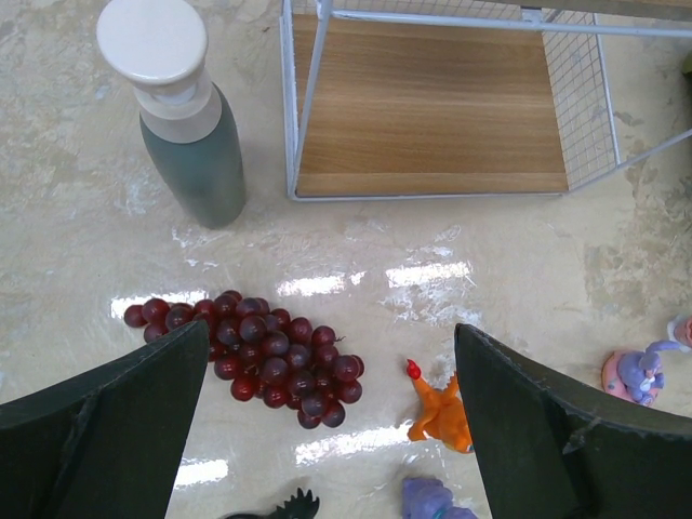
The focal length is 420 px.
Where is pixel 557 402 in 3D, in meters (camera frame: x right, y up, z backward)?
(0.039, -0.026, -0.079)

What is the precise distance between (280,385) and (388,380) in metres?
0.119

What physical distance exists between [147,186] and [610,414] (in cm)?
39.6

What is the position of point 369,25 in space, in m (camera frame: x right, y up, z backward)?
(0.017, 0.244, -0.429)

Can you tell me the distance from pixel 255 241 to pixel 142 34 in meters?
0.218

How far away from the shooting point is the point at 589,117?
488 mm

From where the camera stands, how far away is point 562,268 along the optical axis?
1.472 ft

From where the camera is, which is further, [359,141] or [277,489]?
[359,141]

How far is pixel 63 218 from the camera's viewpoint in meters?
0.362

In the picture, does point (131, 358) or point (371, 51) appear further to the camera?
point (371, 51)

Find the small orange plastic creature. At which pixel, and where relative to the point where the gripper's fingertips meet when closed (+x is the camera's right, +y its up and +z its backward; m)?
(444, 410), offset (0.088, -0.104, -0.218)

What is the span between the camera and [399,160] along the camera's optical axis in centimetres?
41.2

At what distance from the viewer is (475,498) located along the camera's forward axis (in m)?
0.392

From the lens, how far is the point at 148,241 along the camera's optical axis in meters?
0.372

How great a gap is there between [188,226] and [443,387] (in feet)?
0.925

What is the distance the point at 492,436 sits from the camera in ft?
0.358

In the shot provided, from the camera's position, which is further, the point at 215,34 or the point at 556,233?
the point at 556,233

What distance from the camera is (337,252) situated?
404 millimetres
